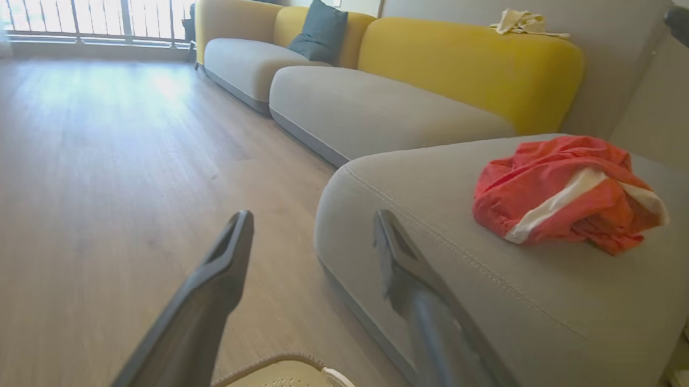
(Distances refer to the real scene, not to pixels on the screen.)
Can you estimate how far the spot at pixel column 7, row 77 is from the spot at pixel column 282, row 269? 2.44 meters
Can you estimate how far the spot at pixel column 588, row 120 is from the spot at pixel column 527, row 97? 0.29 meters
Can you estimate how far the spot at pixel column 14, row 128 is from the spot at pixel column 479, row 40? 2.05 meters
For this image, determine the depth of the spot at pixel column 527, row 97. 1.15 meters
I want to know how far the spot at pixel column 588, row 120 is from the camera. 1.22 meters
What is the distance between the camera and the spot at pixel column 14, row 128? 1.20 meters
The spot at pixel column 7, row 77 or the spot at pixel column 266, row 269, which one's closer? the spot at pixel column 266, row 269
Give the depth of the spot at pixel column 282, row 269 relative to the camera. 0.82 meters
